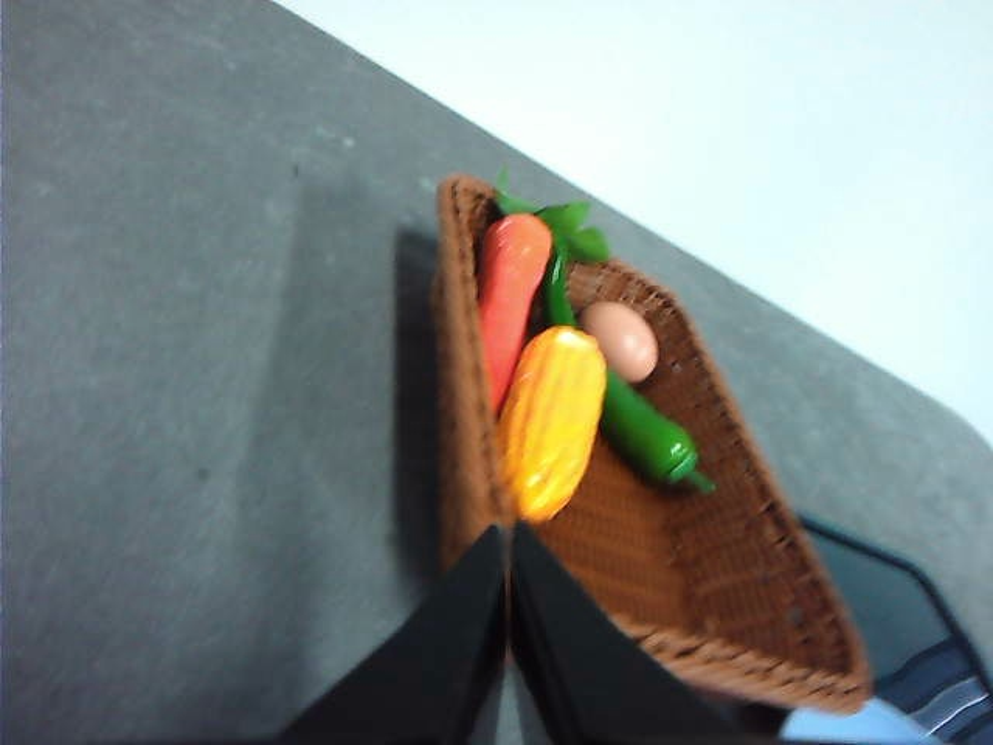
| L/R of the green pepper w.r.t. gripper | right |
| the basket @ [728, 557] vertical misalignment, end effector frame (mm; positive means up) | -141 |
| the carrot along-axis offset from fingertips (mm) | 255 |
| the pale egg sideways correction (mm; positive means right) | +72 |
| the basket forward distance from tips along the tool axis (mm) | 196 |
